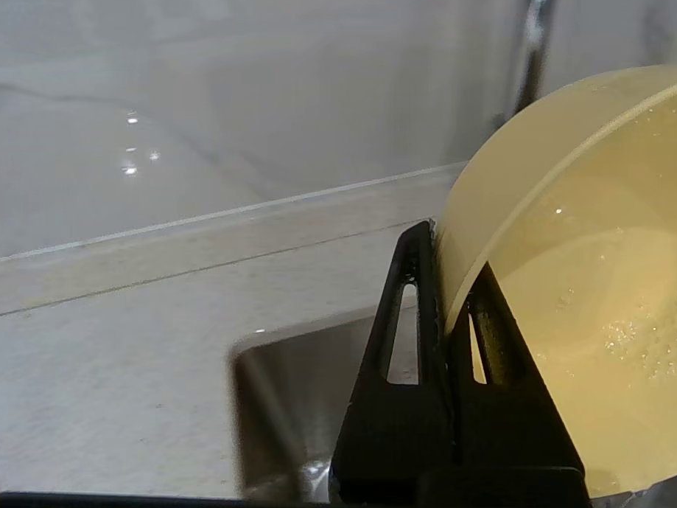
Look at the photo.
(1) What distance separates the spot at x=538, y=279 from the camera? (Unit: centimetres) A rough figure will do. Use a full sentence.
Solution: From the lens, the spot at x=538, y=279 is about 16 centimetres away.
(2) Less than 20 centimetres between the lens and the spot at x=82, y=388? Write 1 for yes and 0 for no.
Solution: 0
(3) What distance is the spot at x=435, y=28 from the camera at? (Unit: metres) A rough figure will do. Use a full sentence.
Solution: The estimated depth of the spot at x=435, y=28 from the camera is 0.39 metres.
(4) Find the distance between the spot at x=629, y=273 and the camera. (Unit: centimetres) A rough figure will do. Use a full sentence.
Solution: Seen from the camera, the spot at x=629, y=273 lies at a depth of 16 centimetres.
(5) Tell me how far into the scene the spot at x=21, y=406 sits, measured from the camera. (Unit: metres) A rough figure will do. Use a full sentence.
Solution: The spot at x=21, y=406 has a depth from the camera of 0.37 metres.
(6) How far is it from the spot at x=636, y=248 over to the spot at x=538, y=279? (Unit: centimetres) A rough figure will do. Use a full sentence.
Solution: A string stretched from the spot at x=636, y=248 to the spot at x=538, y=279 would measure 3 centimetres.
